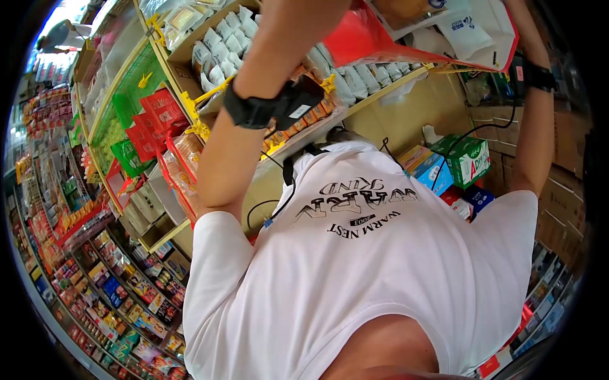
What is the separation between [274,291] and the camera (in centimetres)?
16.9

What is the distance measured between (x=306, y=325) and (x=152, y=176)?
0.899 metres

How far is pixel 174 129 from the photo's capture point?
25.22 inches

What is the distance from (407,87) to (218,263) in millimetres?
863

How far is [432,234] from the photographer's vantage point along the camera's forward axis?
17.5 cm

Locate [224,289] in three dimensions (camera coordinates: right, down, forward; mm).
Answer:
(-86, 124, 181)

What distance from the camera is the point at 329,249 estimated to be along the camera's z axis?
7.83 inches

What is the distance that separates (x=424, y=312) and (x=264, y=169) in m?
0.535

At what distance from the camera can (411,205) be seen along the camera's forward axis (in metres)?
0.231

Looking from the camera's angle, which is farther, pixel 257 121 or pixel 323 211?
pixel 323 211

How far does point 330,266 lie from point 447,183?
1223 millimetres

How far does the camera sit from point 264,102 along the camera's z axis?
0.162 m

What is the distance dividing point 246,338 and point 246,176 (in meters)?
0.191

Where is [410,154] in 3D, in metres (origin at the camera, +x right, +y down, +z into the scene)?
(0.803, -0.180, 1.270)

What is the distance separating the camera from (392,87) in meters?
0.552

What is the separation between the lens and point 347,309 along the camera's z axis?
0.142 meters

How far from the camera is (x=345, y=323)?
0.132 meters

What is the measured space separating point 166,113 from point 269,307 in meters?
0.770

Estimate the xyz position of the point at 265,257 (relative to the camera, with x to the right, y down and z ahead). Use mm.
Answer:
(-43, 93, 214)
